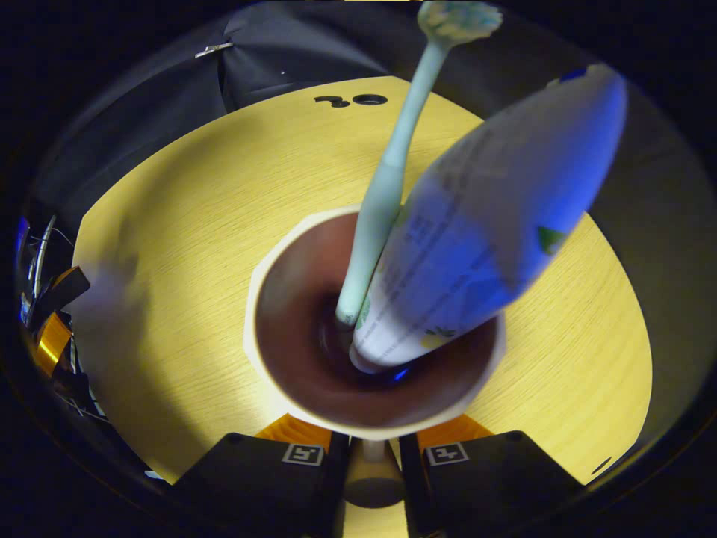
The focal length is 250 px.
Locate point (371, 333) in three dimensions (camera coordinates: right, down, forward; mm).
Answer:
(5, 29, 91)

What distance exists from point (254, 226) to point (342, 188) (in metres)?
0.09

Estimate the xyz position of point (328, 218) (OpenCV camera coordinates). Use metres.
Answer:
(-0.010, -0.019, 0.079)

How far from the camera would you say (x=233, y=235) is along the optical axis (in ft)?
0.66

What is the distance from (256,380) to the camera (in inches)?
5.90

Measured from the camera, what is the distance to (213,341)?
0.16m

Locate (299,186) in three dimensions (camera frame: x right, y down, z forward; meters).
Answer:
(-0.058, -0.092, 0.219)

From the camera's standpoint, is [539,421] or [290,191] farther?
[290,191]

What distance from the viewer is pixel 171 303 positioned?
0.18m

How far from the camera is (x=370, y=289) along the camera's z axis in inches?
3.52

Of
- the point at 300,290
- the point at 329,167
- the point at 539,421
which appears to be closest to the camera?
the point at 300,290

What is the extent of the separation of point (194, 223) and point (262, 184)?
8.9 cm

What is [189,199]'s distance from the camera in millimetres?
226

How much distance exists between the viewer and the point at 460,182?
0.04 meters

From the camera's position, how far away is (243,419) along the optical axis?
13.5 cm

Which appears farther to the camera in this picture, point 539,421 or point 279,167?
point 279,167

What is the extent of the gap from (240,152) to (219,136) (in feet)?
0.33

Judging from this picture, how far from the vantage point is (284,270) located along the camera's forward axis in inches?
3.07

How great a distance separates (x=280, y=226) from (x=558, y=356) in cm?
28.0

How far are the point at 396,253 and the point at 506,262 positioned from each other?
0.107 feet

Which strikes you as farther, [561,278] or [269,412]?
[561,278]

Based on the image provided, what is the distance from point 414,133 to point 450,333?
0.29m

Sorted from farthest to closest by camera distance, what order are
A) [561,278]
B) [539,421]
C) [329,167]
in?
[329,167], [561,278], [539,421]
